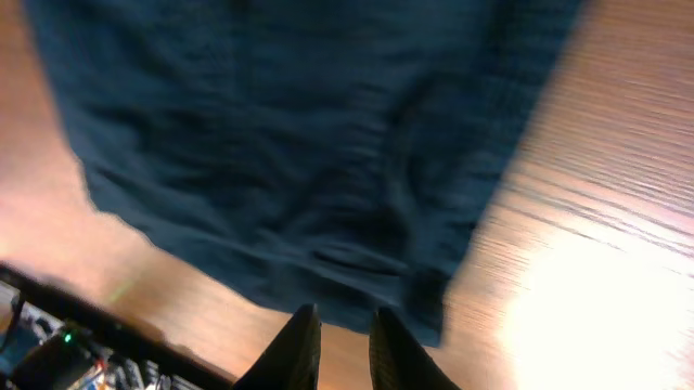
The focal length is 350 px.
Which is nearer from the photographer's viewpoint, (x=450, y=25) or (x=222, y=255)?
(x=450, y=25)

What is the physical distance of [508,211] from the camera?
186 millimetres

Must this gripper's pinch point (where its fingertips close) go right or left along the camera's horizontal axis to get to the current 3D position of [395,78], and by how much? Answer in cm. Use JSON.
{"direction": "right", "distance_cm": 2.5}

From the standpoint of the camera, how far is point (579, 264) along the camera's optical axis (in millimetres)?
185

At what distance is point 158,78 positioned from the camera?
8.94 inches

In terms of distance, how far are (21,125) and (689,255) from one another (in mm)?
485

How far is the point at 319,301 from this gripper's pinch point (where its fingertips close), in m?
0.174

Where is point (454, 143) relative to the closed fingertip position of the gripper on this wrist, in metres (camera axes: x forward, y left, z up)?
(0.083, -0.056, 0.060)

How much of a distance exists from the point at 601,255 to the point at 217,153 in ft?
0.761

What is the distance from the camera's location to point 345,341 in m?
0.288

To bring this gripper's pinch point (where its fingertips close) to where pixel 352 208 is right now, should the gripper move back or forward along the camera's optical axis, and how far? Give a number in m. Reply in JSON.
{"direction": "forward", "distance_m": 0.118}

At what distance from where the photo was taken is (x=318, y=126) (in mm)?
200

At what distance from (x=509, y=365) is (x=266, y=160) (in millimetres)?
212

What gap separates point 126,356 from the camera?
16.74 inches

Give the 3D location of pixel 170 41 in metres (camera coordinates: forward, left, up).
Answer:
(0.211, 0.105, 0.092)

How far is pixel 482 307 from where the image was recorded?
8.72 inches

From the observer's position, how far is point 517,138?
0.548 feet

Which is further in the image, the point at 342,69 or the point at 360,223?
the point at 360,223

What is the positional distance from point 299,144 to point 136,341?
39.1 centimetres

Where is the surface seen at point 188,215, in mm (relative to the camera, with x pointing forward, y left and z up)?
(271, 120, -17)

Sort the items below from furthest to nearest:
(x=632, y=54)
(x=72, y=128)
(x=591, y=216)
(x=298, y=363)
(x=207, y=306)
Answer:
(x=207, y=306) → (x=72, y=128) → (x=591, y=216) → (x=632, y=54) → (x=298, y=363)

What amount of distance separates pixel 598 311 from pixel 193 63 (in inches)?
10.79

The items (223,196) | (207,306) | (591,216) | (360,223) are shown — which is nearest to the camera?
(591,216)

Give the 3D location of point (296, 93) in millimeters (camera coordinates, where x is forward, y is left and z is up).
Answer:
(197, 26, 56)

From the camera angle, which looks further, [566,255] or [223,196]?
[223,196]

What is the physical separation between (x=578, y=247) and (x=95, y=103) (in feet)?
1.075

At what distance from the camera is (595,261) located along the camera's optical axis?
0.181 meters
